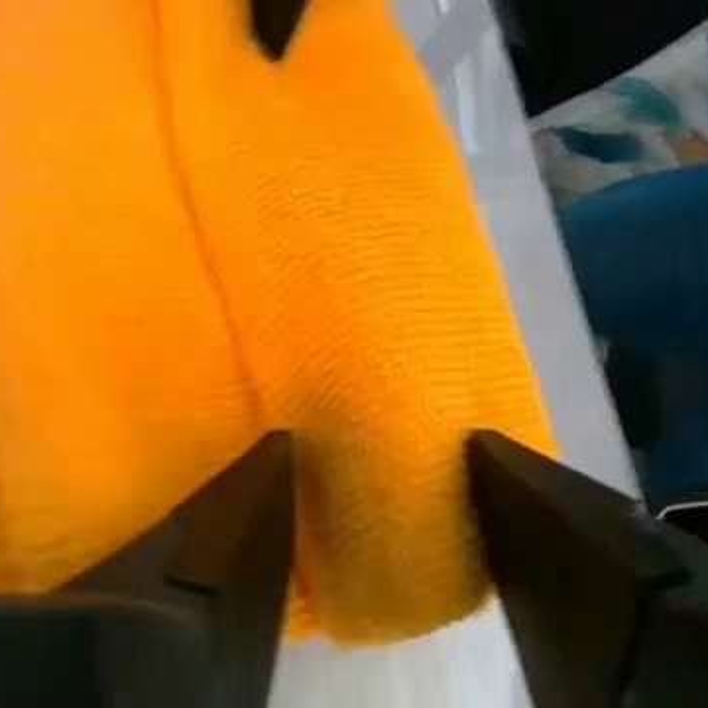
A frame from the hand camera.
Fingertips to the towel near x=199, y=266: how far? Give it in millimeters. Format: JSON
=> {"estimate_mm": 49}
